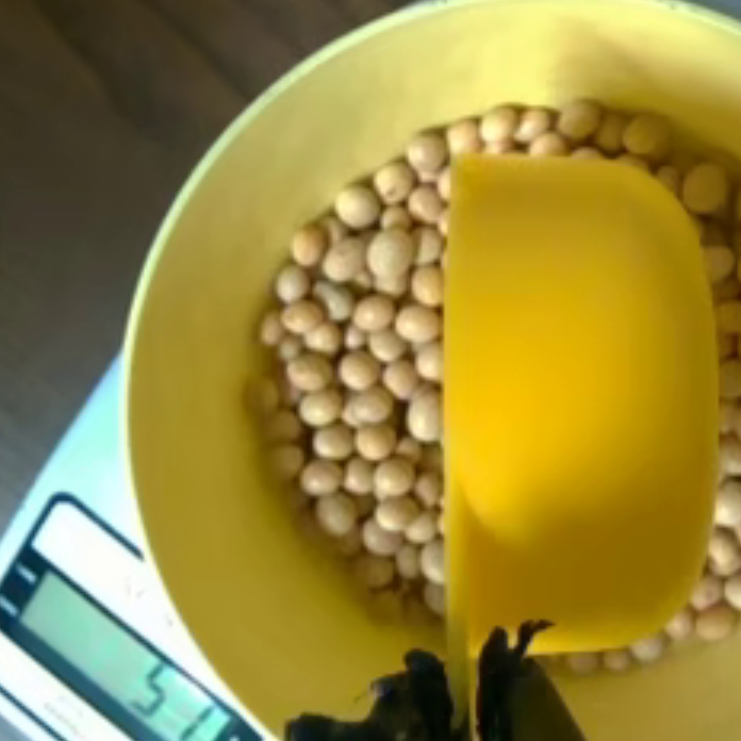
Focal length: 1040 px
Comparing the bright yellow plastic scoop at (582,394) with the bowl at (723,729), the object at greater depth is the bowl.
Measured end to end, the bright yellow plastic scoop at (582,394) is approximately 5.8cm.
